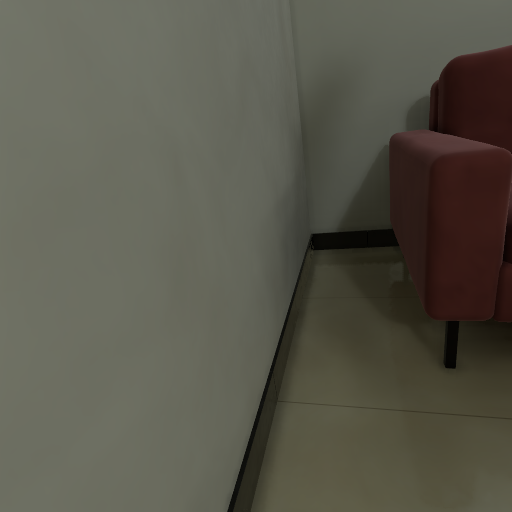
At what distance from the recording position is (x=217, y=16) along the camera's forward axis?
689 mm

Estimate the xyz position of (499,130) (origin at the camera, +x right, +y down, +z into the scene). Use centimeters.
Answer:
(88.0, -45.4, 122.8)

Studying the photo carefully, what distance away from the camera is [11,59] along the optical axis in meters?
0.260

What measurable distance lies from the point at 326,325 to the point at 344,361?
21.8 cm

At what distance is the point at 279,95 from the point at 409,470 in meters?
1.229

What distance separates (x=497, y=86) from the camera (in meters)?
1.203

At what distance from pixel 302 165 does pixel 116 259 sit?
157.8cm

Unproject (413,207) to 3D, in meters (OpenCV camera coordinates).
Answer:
(0.486, -0.150, 1.048)

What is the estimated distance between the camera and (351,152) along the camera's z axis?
5.941 ft

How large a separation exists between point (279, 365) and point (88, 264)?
2.665 feet

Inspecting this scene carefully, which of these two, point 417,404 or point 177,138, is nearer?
point 177,138

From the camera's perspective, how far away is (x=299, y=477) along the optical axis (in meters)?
0.768

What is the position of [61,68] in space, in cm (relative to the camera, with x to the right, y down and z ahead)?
(-17.5, -16.8, 30.5)

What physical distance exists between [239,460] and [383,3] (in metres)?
1.879

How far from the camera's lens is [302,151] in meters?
1.837

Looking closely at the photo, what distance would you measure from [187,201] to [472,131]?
121.6 cm

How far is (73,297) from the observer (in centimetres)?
30.6

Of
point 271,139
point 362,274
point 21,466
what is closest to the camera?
point 21,466

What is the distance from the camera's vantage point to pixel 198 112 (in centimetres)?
58.0

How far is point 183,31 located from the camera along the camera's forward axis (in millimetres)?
540

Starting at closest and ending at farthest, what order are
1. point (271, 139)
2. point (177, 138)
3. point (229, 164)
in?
point (177, 138) → point (229, 164) → point (271, 139)

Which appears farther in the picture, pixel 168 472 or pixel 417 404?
pixel 417 404
